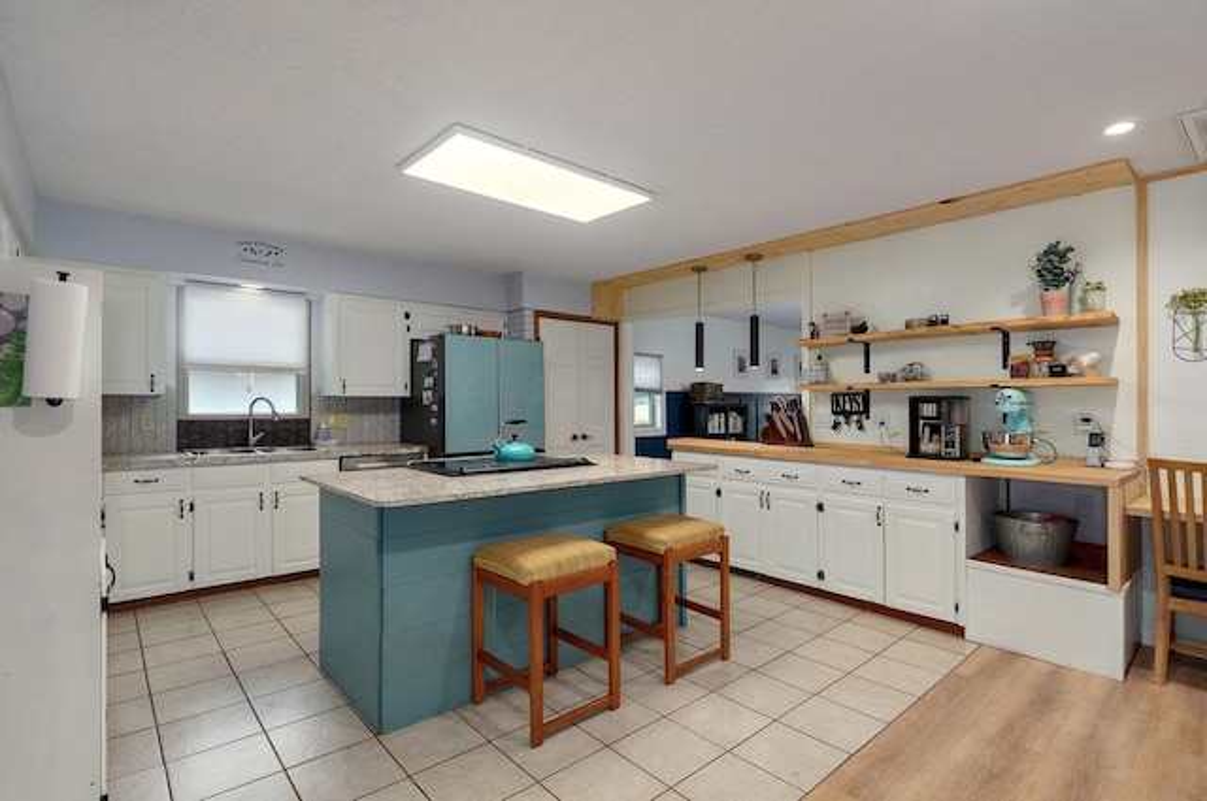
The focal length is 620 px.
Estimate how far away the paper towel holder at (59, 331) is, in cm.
152.1
